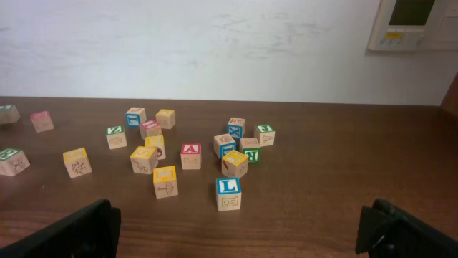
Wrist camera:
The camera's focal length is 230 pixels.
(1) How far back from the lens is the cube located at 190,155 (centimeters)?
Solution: roughly 36.8 cm
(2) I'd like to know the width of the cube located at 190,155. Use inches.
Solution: roughly 1.3 in
